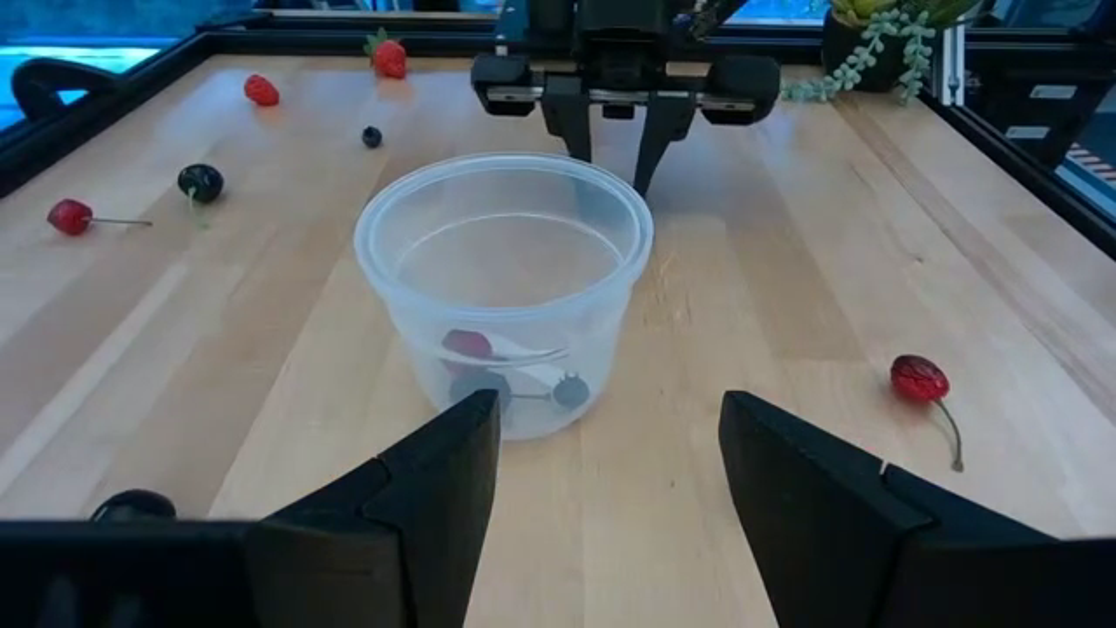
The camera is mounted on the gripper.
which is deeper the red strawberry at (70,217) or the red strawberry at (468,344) Of the red strawberry at (70,217) and the red strawberry at (468,344), the camera is farther from the red strawberry at (70,217).
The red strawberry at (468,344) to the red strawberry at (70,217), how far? The vector from the red strawberry at (468,344) to the red strawberry at (70,217) has a length of 31 centimeters.
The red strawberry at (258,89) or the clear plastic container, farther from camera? Of the red strawberry at (258,89) and the clear plastic container, the more remote from the camera is the red strawberry.
